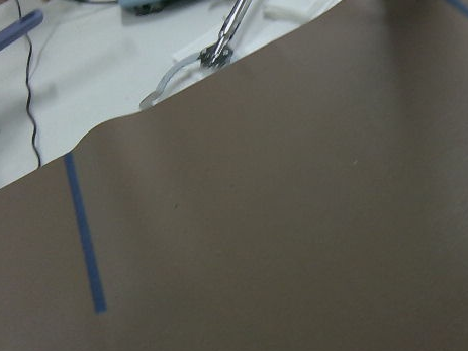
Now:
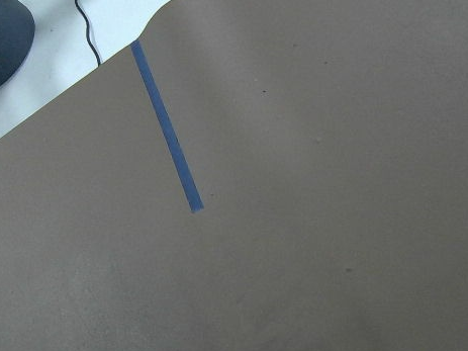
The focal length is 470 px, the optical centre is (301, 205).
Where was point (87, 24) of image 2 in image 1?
[34, 130]
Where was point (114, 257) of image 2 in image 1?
out of view
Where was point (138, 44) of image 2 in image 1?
[71, 155]
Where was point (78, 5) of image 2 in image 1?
[29, 112]
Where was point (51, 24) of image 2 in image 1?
[0, 126]
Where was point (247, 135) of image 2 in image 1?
[156, 244]
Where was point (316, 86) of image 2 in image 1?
[221, 205]
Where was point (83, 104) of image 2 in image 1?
[11, 206]
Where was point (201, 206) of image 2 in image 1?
[105, 308]
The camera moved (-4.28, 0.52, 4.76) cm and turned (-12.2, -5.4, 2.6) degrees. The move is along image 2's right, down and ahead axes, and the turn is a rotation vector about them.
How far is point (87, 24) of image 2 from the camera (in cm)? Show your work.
Same point in image 1: (34, 130)
Lens distortion: small
Without the rotation = (34, 130) rotated by (12.2, 5.4, -2.6) degrees = (72, 40)
Parallax in y = 40 - 24 = 16 px
Pixels from centre = 40 - 205 = -165 px
Depth = (focal length * move down - pixels from centre * move ahead) / parallax = (470 * 0.52 - (-165) * 4.76) / 16 = (244.4 - (-785.4)) / 16 = 1029.8 / 16 = 64.4 cm
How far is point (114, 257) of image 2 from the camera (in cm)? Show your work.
Same point in image 1: out of view, so can't triangulate
Depth ≈ 35.9 cm
